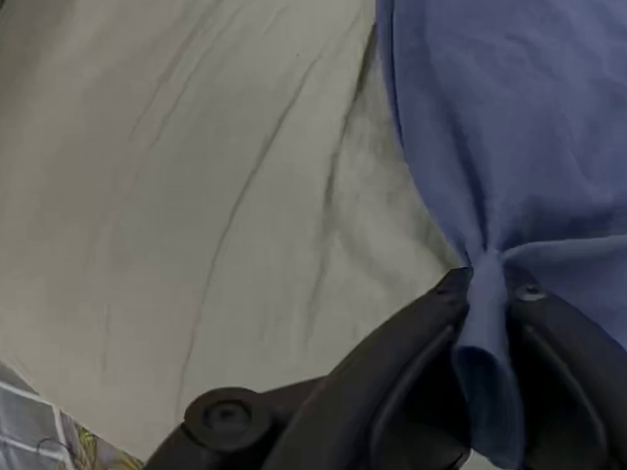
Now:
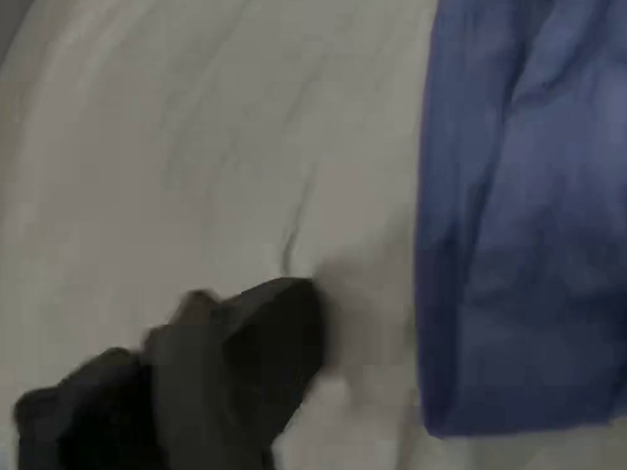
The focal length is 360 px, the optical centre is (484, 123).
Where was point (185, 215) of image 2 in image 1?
[274, 1]
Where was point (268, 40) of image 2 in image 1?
out of view
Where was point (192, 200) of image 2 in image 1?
out of view
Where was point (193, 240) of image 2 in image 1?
[279, 9]
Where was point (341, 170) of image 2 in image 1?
out of view
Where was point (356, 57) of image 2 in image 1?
out of view
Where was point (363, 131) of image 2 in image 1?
out of view
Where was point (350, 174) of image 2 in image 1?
out of view
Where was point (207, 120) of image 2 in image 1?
out of view
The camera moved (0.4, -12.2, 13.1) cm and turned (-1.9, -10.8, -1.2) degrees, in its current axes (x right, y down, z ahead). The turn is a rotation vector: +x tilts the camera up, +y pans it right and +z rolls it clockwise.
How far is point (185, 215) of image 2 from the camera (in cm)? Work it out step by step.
In image 1: (274, 1)
Lens distortion: too large to triangulate
Depth by eye ~ 9.1 cm
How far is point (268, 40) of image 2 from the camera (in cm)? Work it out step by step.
In image 1: out of view, so can't triangulate
Depth by eye ~ 11.7 cm
